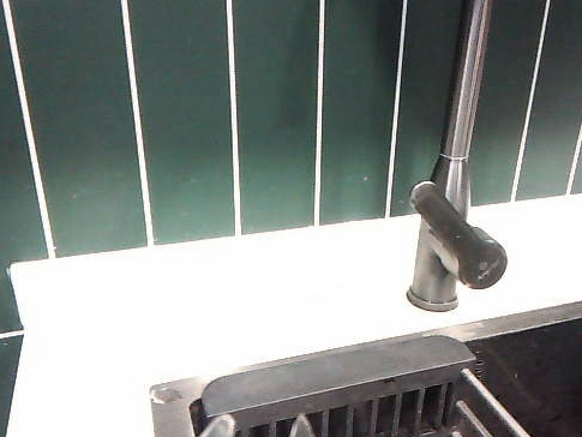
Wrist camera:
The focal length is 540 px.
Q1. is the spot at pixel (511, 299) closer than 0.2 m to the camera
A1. No

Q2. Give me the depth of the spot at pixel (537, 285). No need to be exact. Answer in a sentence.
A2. The camera sees the spot at pixel (537, 285) at a depth of 0.55 m.

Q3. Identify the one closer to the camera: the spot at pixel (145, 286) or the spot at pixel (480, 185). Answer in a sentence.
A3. Comparing the spot at pixel (145, 286) with the spot at pixel (480, 185), the nearer to the camera is the spot at pixel (145, 286).

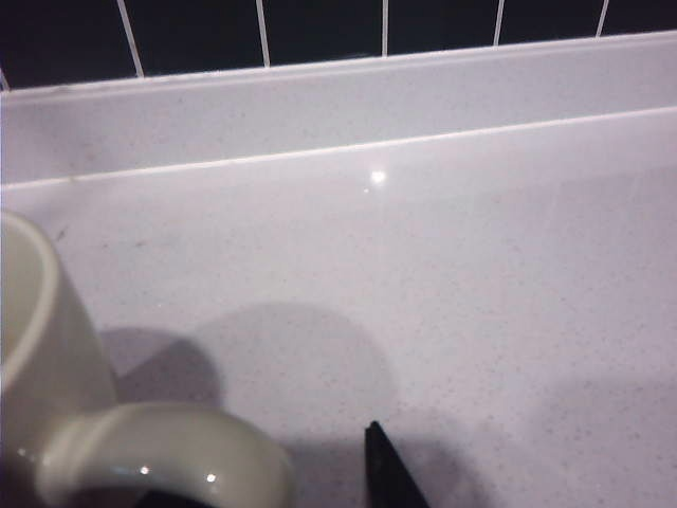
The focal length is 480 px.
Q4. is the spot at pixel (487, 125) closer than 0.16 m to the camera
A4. No

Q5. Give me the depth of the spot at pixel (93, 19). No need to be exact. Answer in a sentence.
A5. The camera sees the spot at pixel (93, 19) at a depth of 0.28 m.

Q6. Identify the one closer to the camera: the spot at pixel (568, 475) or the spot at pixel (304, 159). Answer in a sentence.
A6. Comparing the spot at pixel (568, 475) with the spot at pixel (304, 159), the nearer to the camera is the spot at pixel (568, 475).

